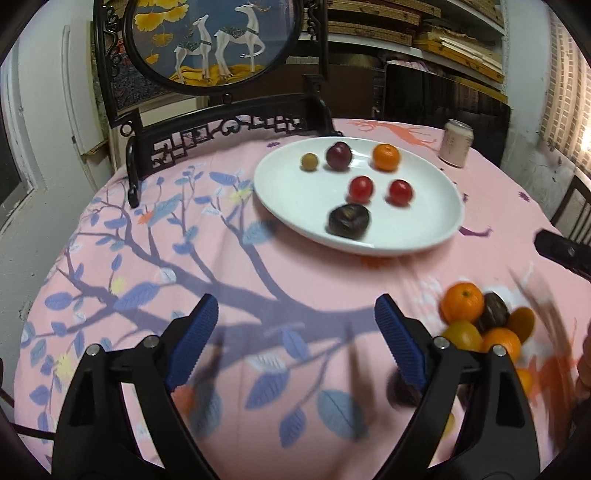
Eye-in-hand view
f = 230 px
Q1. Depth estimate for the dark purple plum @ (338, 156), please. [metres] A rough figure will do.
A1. about 0.30 metres

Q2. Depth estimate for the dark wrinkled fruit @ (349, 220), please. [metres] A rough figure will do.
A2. about 0.20 metres

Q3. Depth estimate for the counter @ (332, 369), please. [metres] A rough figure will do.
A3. about 0.13 metres

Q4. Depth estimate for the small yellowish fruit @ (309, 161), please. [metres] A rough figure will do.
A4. about 0.30 metres

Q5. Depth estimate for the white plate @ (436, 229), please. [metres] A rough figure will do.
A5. about 0.21 metres

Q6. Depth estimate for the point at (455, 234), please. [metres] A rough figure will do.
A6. about 0.23 metres

